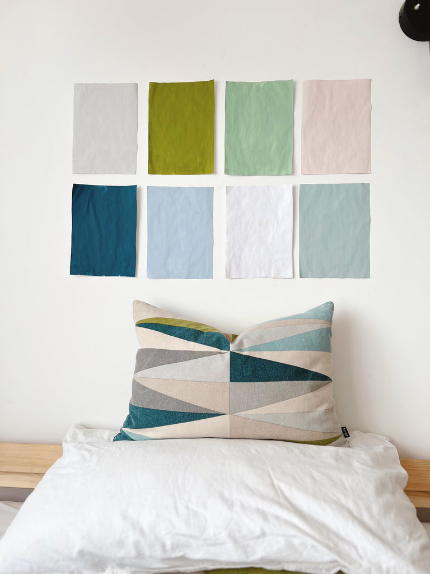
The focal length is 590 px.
Input: 0.5 meters wide hole, the pale pink fabric swatch at 336,126 pass or not
Yes or no?
Output: Yes.
Input: How far does the camera sit from the mint green paper swatch at 258,128? Use a full sentence.
Output: The mint green paper swatch at 258,128 is at a depth of 1.89 meters.
Input: I'm wondering whether the mint green paper swatch at 258,128 is less wide than 0.086 meters. Yes or no?
Output: No.
Input: Length of the straight line joining the pale pink fabric swatch at 336,126 and the geometric pattern pillow at 234,380? Use a full sentence.
Output: The vector from the pale pink fabric swatch at 336,126 to the geometric pattern pillow at 234,380 has a length of 0.87 meters.
